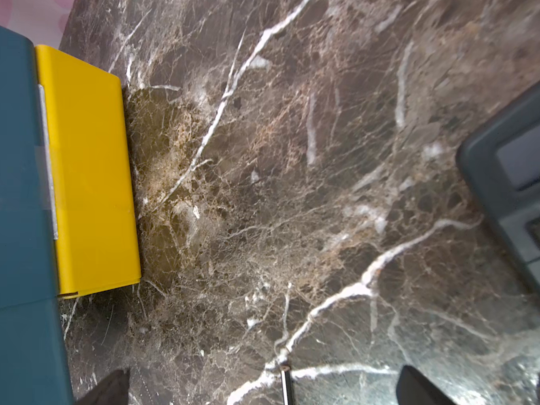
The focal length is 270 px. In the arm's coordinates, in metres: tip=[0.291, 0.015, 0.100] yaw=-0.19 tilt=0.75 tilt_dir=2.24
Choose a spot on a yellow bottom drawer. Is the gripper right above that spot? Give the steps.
Yellow bottom drawer: pixel (86, 173)
Spot straight below the gripper: (340, 318)
Error right in the image ≈ -0.212 m
Error up in the image ≈ 0.100 m
Image right, in the arm's axes = (cos(yaw), sin(yaw)) = (cos(-0.19), sin(-0.19)) = (0.982, -0.189)
Image up, in the arm's axes = (-sin(yaw), cos(yaw)) = (0.189, 0.982)
Move = error right * image right + error up * image up = -0.212 * (0.982, -0.189) + 0.100 * (0.189, 0.982) = (-0.189, 0.138) m
Target = tip + move = (0.291, 0.015) + (-0.189, 0.138) = (0.102, 0.153) m
Length of the move = sqrt((-0.189)^2 + 0.138^2) = 0.234 m
Lined up (within 0.02 m)? 0.234 >= 0.02, so no
